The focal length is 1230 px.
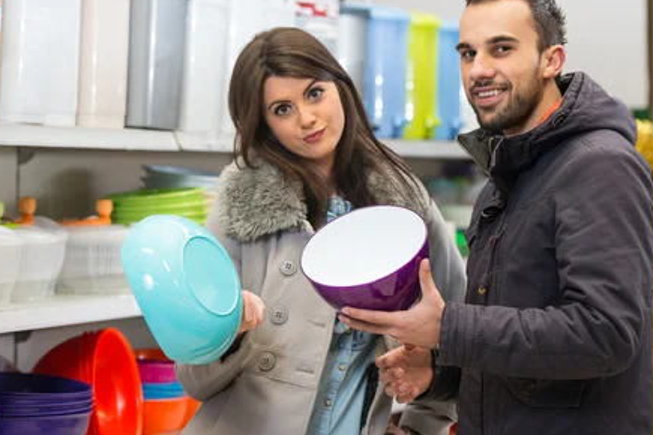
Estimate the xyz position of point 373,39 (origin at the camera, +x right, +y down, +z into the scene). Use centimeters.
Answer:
(14, -52, 357)

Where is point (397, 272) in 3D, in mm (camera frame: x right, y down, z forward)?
(109, 85, 1908)

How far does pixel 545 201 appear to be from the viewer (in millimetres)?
1988

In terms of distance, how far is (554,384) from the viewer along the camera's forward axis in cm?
202

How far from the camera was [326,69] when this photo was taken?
2.39 metres

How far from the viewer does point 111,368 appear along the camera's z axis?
300 cm

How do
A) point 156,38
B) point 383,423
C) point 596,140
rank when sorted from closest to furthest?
point 596,140
point 383,423
point 156,38

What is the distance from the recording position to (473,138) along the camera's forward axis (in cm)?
222

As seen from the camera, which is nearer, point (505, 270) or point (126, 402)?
point (505, 270)

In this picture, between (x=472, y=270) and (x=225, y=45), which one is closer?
(x=472, y=270)

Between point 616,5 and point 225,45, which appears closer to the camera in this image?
point 225,45

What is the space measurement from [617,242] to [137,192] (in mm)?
1531

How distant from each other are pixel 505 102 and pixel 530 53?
94 millimetres

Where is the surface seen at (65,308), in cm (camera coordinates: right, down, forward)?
(-55, 19, 261)

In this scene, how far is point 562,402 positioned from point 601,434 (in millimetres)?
81

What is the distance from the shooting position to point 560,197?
1.95m

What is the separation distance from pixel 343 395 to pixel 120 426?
2.53 feet

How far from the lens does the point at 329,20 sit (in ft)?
10.8

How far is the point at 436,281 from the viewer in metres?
2.51

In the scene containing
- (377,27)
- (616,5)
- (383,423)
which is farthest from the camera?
(616,5)

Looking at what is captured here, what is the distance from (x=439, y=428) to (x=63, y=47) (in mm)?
1130

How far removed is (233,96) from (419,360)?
624 millimetres

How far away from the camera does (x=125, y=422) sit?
9.59 feet
